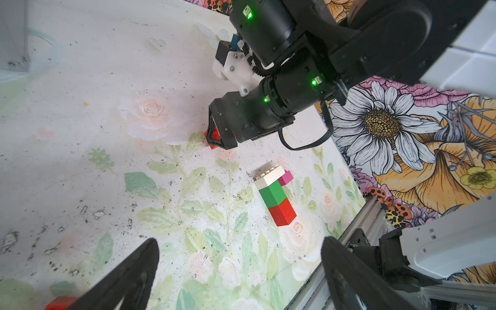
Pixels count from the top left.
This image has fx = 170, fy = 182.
Is the red lego brick at 283,213 more than 3 inches in width? Return a boolean. False
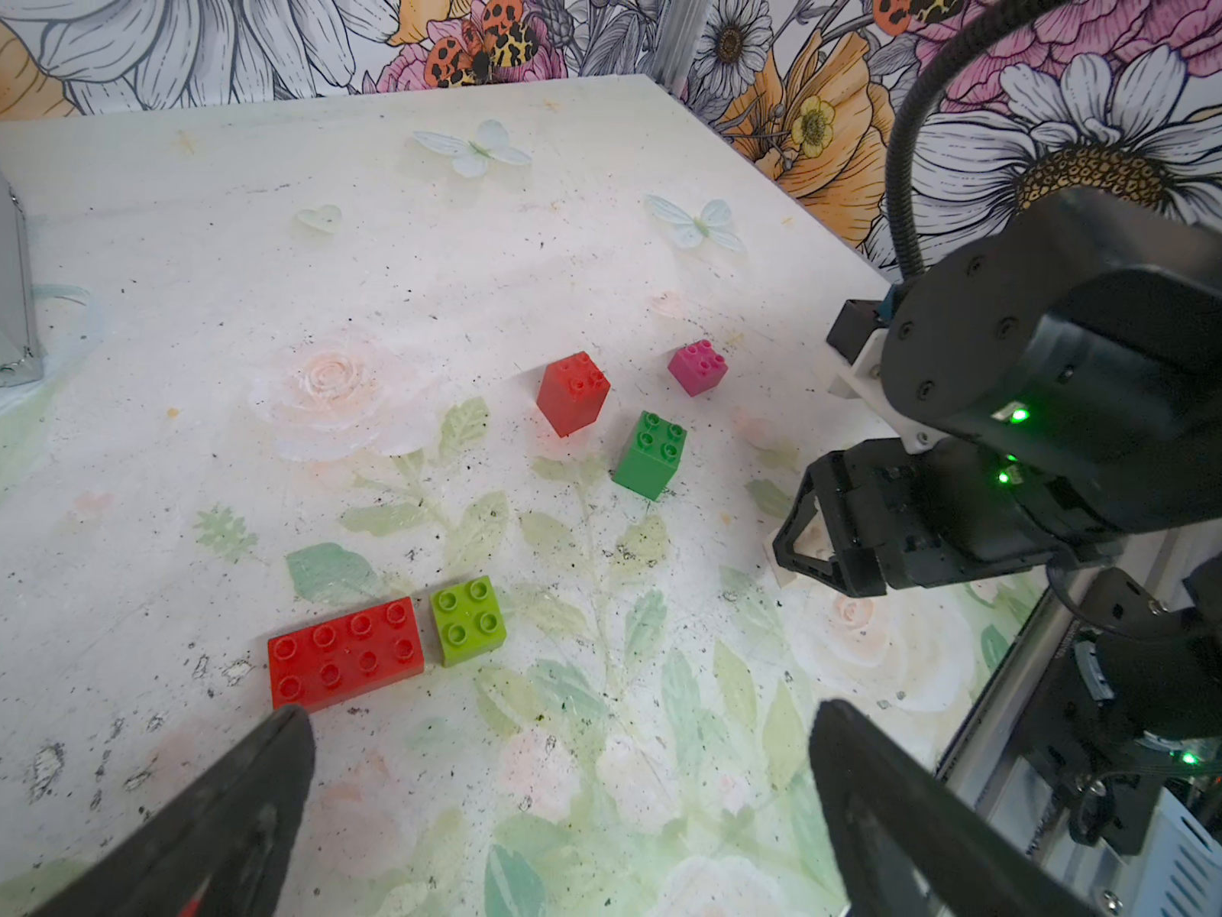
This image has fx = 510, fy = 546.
Is the lime square brick at 465,606 more than 2 inches in width? Return a boolean. False
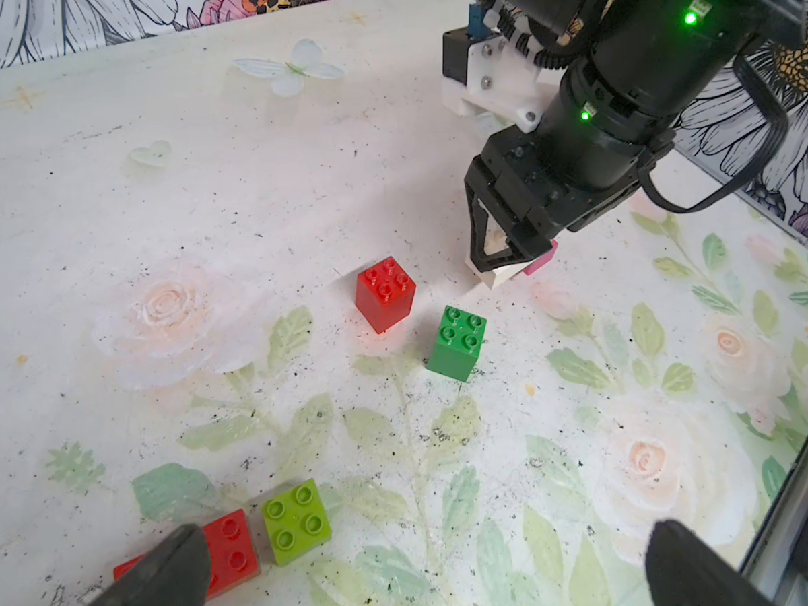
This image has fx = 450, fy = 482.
Is the small red square brick at 387,289 more than 0.8 inches in width? Return a boolean. True
